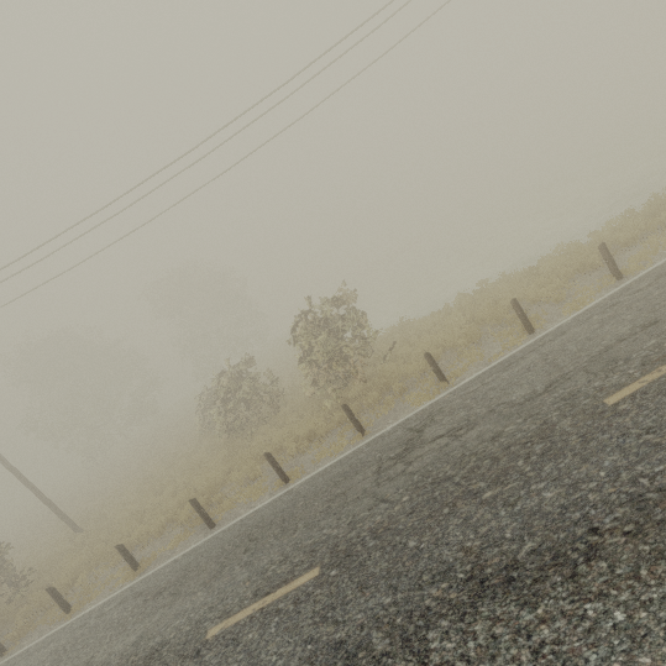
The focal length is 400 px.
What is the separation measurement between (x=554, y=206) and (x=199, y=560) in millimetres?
27604

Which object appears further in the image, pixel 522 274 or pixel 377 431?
pixel 522 274

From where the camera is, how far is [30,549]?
2373 cm

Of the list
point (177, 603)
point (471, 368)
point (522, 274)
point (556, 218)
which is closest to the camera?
point (177, 603)

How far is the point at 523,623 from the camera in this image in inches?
156

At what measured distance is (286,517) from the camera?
8881 millimetres

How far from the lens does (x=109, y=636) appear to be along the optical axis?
29.3ft

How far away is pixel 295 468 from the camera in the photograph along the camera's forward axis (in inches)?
450

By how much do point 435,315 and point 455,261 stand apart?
51.2 ft

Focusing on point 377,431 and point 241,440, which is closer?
point 377,431

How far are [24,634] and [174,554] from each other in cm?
628

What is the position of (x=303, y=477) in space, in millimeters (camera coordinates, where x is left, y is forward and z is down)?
(765, 10662, 3809)

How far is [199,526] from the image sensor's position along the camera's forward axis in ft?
39.8

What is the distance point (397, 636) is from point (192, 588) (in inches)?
222

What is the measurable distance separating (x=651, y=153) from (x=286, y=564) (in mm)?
28595

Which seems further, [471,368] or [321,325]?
[321,325]

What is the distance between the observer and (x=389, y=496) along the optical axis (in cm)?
712

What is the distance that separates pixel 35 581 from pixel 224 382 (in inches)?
457

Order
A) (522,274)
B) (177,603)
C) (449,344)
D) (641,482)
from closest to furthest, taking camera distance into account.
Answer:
(641,482) < (177,603) < (449,344) < (522,274)

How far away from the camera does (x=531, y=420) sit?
6510 millimetres

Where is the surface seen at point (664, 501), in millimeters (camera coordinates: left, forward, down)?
(-3502, 4096, 1770)

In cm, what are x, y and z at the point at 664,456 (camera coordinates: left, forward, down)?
(-386, 450, 144)

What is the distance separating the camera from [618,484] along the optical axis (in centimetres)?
456
